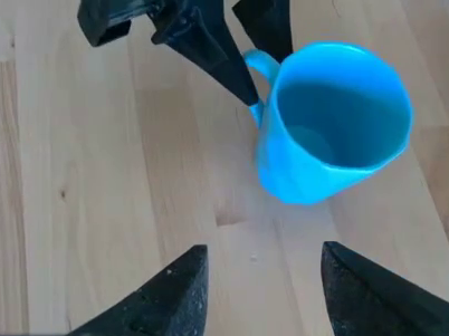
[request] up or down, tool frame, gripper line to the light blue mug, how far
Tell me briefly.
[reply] Go 21 millimetres up.
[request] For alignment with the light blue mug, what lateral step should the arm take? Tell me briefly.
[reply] I'd say 64 millimetres to the right.
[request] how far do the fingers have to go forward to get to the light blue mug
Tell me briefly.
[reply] Something like 170 millimetres.
